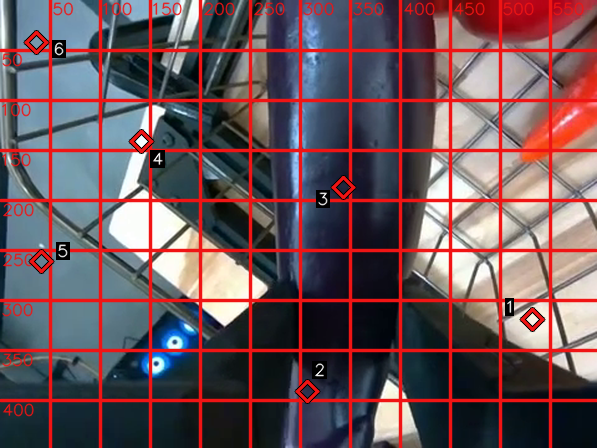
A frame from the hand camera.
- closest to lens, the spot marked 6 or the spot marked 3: the spot marked 3
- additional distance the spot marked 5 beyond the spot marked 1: 226.5 centimeters
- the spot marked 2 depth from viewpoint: 10.0 centimeters
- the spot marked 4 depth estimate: 28.2 centimeters
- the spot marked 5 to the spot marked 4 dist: 267.3 centimeters
